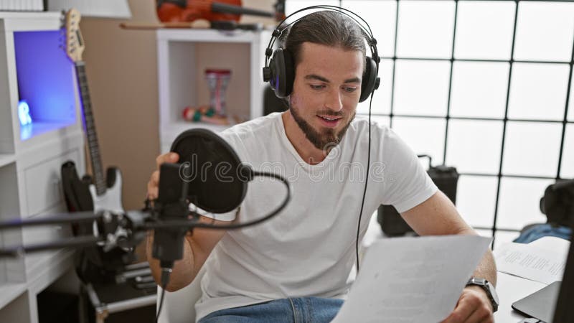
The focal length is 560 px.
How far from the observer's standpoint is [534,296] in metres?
1.24

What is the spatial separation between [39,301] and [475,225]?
2029mm

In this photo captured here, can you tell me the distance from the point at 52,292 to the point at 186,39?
3.99ft

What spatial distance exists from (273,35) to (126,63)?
148cm

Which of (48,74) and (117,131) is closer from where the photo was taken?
(48,74)

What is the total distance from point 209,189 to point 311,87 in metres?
0.57

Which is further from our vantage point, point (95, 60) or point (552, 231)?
point (95, 60)

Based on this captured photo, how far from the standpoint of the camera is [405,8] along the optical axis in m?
2.56

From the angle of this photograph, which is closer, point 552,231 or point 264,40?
point 552,231

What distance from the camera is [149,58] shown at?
2619 mm

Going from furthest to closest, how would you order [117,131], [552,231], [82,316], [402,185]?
[117,131] → [82,316] → [552,231] → [402,185]

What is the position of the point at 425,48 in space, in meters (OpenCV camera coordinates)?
(0.64, -0.53, 2.60)

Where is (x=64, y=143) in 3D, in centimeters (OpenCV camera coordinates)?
(-85, -7, 215)

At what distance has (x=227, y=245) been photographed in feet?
4.59

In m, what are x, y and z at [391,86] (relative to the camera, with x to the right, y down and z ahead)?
(0.49, -0.35, 2.65)

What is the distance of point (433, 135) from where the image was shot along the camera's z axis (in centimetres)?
268

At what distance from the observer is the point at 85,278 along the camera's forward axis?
7.00 feet

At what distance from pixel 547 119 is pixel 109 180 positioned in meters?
1.96

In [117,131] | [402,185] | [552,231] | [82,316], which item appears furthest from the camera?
[117,131]

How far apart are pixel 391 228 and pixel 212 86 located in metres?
0.99

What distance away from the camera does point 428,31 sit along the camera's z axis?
2578 mm

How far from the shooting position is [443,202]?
4.79 feet

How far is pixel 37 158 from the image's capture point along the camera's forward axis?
1985 millimetres
